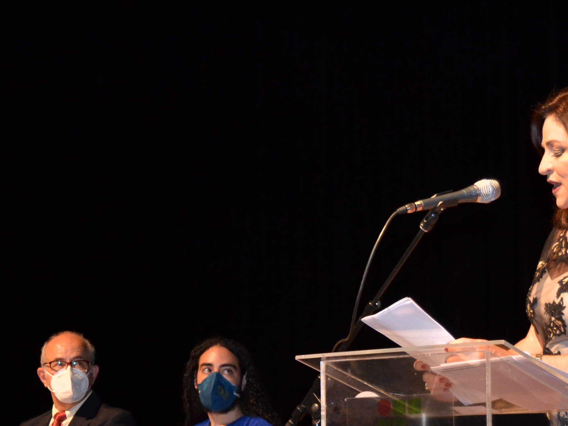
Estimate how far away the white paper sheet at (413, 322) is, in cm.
178.1
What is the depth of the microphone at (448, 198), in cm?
239.6
